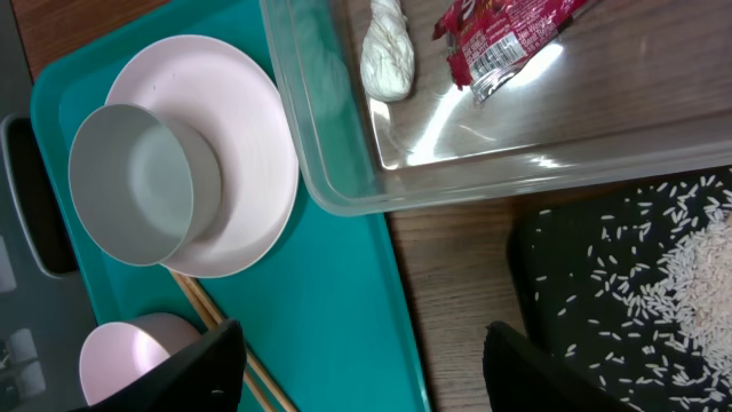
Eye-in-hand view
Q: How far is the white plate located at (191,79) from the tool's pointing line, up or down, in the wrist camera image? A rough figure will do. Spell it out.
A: four centimetres up
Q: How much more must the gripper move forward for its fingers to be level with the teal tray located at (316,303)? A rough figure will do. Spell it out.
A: seventeen centimetres
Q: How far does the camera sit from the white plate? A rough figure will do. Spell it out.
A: thirty centimetres
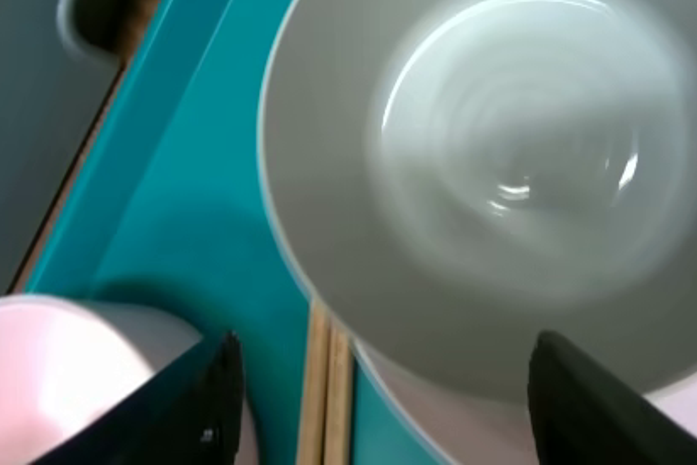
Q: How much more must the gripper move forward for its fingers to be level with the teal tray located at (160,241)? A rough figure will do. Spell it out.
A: ten centimetres
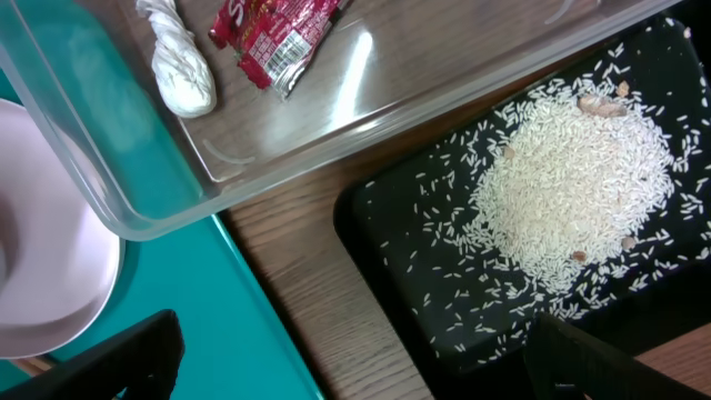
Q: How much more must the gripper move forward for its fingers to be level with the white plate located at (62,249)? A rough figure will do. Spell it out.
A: fifteen centimetres
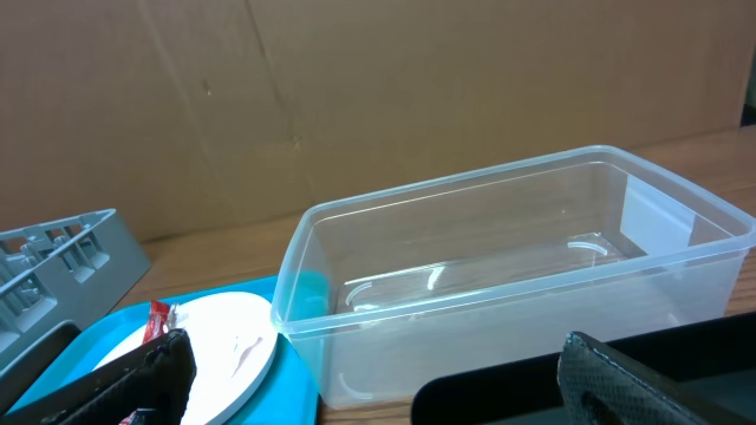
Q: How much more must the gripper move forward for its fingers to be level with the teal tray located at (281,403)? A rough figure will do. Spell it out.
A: fourteen centimetres
